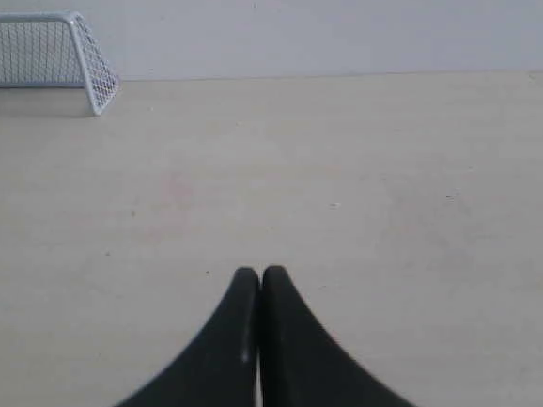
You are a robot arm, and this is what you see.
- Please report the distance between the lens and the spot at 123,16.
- 62.3 cm.
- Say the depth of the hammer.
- No hammer in view, so I can't say.
